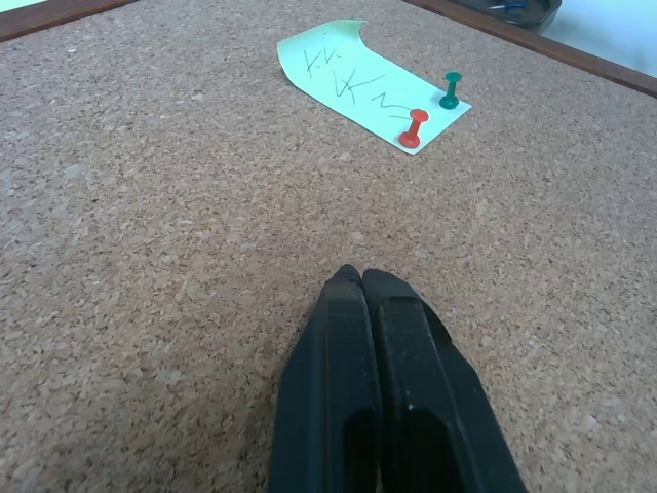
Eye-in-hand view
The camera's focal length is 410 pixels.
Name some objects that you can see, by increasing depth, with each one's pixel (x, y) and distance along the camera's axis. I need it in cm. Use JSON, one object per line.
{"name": "red push pin", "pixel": [410, 139], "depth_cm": 15.0}
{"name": "green push pin", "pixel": [450, 101], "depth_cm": 16.9}
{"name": "green paper note", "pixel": [330, 62], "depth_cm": 18.1}

